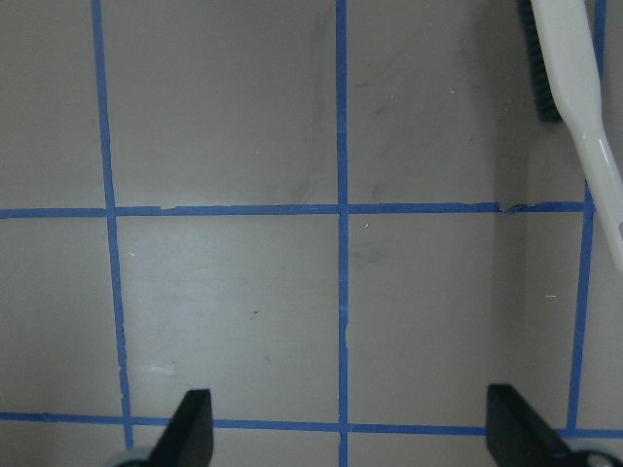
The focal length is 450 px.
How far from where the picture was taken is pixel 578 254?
443mm

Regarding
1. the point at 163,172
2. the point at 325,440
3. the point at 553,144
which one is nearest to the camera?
the point at 553,144

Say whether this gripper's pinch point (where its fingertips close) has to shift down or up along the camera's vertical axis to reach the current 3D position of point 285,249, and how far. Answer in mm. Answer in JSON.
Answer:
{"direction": "up", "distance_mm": 40}

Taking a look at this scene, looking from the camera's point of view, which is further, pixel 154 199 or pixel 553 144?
pixel 154 199

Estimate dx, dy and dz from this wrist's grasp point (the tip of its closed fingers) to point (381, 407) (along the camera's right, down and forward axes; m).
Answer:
(0.058, 0.131, 0.326)

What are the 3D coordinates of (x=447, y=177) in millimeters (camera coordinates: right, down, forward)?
(127, -52, 442)

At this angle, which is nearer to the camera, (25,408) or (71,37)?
(71,37)

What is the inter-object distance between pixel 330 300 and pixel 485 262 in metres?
0.16

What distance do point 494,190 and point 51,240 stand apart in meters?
0.47

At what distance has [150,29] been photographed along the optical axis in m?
0.44

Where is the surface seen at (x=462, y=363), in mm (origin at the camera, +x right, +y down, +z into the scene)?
(152, 139, 470)

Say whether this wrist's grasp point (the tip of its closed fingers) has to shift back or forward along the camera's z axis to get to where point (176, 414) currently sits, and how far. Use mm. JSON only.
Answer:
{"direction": "back", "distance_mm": 34}

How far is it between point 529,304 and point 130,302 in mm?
418

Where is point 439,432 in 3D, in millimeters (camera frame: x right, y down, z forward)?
(132, 218, 484)

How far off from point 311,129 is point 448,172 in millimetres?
140

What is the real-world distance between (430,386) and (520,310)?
122 millimetres

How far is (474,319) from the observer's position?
0.46m

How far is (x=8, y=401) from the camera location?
0.52 m

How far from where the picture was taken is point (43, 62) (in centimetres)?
45.4

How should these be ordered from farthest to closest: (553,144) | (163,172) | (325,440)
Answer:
1. (325,440)
2. (163,172)
3. (553,144)

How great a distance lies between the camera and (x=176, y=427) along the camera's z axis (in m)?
0.12

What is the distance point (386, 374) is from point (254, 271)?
0.18 metres

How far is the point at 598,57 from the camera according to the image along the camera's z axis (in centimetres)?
41.4

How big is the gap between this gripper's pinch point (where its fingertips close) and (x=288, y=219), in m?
0.31

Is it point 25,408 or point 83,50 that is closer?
point 83,50

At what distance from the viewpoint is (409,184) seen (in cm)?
44.6

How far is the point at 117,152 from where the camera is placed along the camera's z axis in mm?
464
